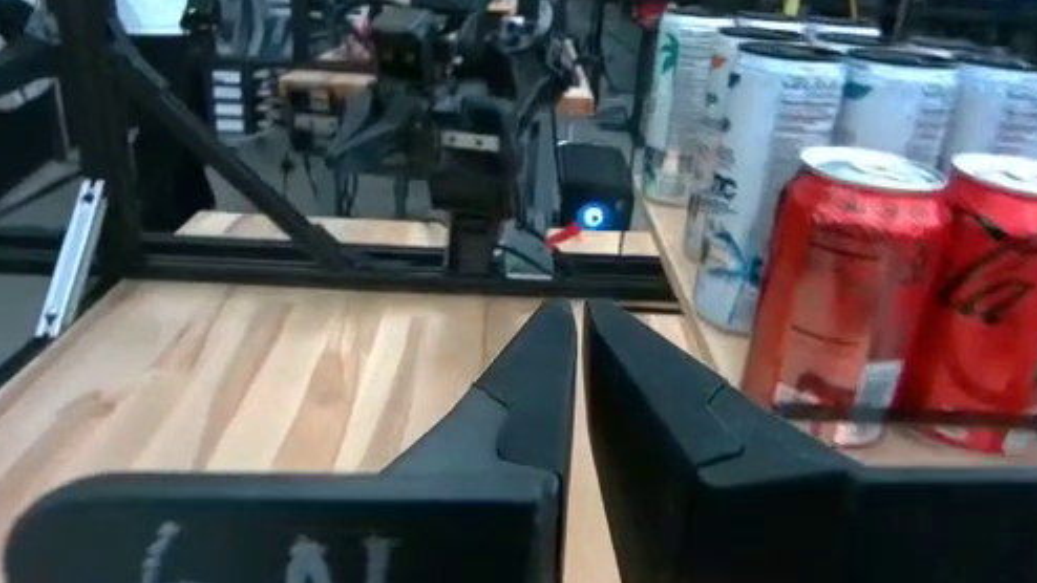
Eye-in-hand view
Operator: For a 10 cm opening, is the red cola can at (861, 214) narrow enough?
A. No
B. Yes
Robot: B.
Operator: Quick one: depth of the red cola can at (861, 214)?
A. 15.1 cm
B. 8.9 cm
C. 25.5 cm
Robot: C.
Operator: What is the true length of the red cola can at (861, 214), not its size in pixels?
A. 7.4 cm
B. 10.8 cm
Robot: B.
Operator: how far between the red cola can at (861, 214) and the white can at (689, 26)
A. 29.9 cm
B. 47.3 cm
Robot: A.
